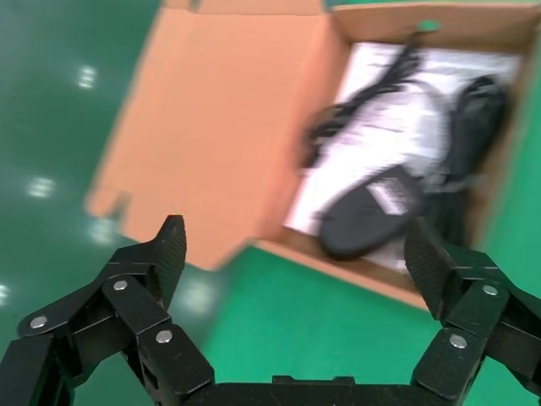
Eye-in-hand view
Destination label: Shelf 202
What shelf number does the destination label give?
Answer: The label gives shelf 202.
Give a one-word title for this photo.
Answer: Unboxing
Guess how far the point at (x=207, y=131) is from the lens. Give it in cm.
Answer: 38.4cm
Please tell me the depth of the point at (x=454, y=140) as seen from the camera. Give it in cm.
Answer: 30.2cm
Checking: how far is the point at (x=365, y=374) from the mouse at (x=368, y=211)? Give it in cm.
Answer: 14.3cm
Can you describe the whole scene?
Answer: An open cardboard box sits on a green surface, holding a black rounded device, dark cables and some white printed paper. Two black gripper fingers reach in from the bottom corners of the view. The box and its contents look blurry, while the gripper is sharper.
What's the camera depth reading for the mouse at (x=368, y=211)? Give it in cm.
Answer: 32.1cm
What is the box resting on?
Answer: A shiny green surface
